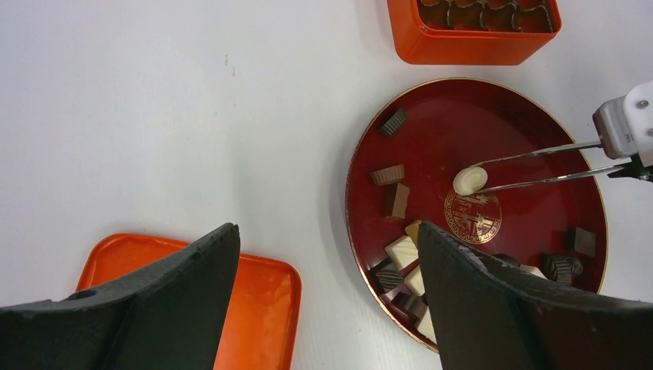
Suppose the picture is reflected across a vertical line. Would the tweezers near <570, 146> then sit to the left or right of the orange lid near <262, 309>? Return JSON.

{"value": "left"}

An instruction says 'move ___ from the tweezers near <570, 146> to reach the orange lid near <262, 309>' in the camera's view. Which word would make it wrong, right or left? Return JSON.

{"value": "right"}

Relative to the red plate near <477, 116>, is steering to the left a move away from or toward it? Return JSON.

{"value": "away from"}

